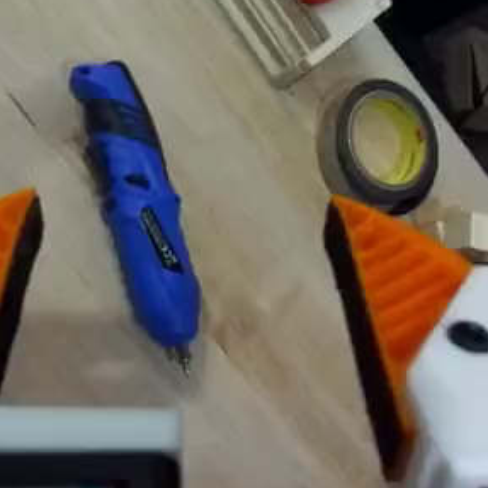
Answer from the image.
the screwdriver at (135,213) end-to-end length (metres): 0.23
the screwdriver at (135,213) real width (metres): 0.05
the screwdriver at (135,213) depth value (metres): 0.41
